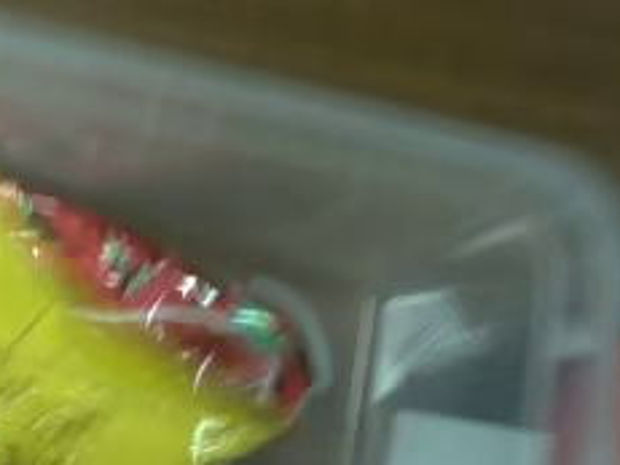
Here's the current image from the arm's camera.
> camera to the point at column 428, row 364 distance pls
0.252 m
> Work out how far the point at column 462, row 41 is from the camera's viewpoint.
0.287 m
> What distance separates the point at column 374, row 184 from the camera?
0.189 m
